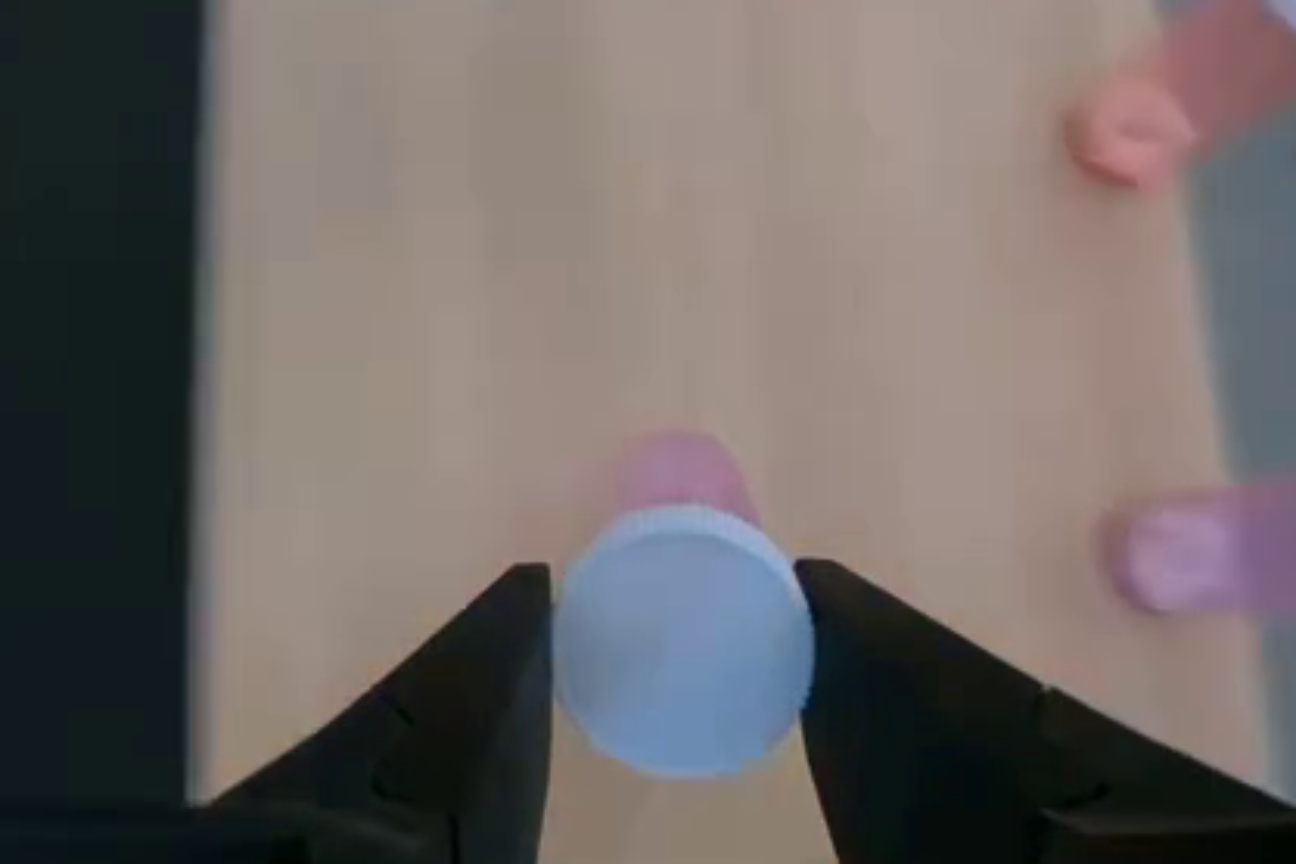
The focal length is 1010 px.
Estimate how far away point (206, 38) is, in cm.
19.3
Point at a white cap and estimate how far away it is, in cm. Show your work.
Position in the image: (679, 623)
Edge pixels: (683, 508), (683, 775)
Apparent size = 775 - 508 = 267 px
Actual size ≈ 2.7 cm
Depth = focal length × actual size / apparent size = 1010 × 2.7 / 267 = 10.2 cm
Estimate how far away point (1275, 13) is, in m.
0.15
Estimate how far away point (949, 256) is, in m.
0.20
